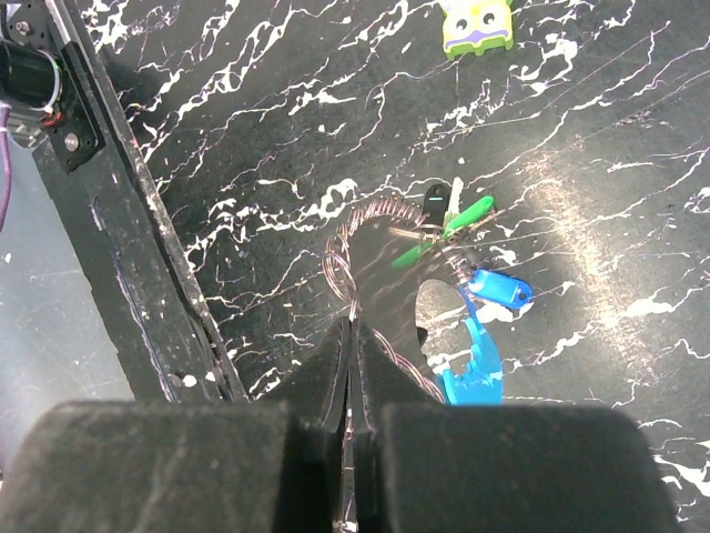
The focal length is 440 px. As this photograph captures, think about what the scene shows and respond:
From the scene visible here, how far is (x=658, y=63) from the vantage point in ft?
0.943

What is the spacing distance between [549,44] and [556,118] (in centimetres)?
5.2

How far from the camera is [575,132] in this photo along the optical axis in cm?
31.0

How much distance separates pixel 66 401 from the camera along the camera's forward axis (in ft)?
1.820

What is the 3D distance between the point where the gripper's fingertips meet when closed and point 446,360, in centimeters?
23.3

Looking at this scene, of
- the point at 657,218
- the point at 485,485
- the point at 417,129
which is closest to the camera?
the point at 485,485

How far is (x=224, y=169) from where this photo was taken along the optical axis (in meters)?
0.426

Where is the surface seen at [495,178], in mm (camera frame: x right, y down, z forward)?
(107, -71, 333)

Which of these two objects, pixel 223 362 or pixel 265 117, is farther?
pixel 223 362

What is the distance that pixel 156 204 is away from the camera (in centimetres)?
46.6

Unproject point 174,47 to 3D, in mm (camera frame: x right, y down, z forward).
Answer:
(-182, -225, 434)

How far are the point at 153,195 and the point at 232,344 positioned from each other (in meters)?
0.183

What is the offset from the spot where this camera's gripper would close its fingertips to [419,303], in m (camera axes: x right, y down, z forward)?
(0.055, 0.008, 0.216)

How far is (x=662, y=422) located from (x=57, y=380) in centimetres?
65.7

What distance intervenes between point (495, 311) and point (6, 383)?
664 mm

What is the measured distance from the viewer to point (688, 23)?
0.280m

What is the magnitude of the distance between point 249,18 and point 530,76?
25.8cm

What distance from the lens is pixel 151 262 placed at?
1.574ft

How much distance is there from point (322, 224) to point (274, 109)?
0.116 meters

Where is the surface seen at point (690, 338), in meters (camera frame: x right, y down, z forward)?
(0.231, 0.046, 0.296)

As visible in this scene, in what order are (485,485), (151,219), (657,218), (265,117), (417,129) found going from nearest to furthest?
1. (485,485)
2. (657,218)
3. (417,129)
4. (265,117)
5. (151,219)

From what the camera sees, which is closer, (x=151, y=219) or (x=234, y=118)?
(x=234, y=118)

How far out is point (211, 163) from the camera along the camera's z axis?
0.431 meters

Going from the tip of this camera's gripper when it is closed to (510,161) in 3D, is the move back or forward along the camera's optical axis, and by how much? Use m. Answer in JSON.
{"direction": "forward", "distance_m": 0.179}

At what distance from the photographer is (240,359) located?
441 mm

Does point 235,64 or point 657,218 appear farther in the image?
point 235,64

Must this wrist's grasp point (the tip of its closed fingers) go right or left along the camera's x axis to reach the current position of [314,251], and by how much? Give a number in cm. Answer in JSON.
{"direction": "left", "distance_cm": 3.6}
